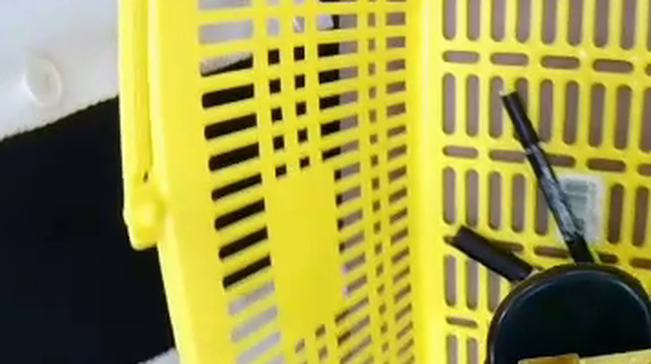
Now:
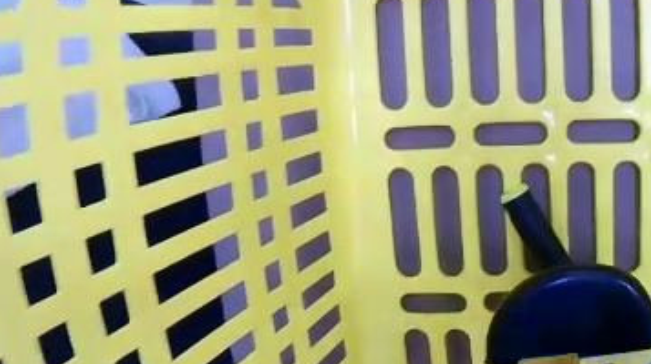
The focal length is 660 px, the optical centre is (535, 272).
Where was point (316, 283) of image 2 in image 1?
[395, 127]
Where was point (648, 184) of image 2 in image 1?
[583, 95]
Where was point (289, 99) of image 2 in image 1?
[391, 28]
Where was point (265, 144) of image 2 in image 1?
[376, 50]
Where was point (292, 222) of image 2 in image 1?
[386, 92]
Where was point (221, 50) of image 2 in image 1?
[359, 2]
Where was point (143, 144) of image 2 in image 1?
[321, 41]
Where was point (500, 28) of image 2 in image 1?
[508, 1]
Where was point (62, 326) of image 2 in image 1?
[279, 108]
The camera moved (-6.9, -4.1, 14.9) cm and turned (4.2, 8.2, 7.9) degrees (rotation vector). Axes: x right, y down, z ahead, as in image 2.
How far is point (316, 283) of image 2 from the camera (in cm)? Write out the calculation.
Match in image 1: (395, 127)
Lens distortion: too large to triangulate
Depth ≈ 18.3 cm
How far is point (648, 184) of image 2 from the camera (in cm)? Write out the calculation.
Match in image 1: (583, 95)
Lens distortion: small
With the camera's turn undone = (583, 95) rotated by (-4.2, -8.2, -7.9) degrees = (467, 147)
Shift in x = 467 − 648 = -181 px
Pixels from centre = 467 − 535 = -68 px
Depth = (focal length × move right − pixels from centre × move ahead) / shift = (660 × (-6.9) − (-68) × 14.9) / (-181) = (-4554 − (-1013.2)) / (-181) = -3540.8 / (-181) = 19.6 cm
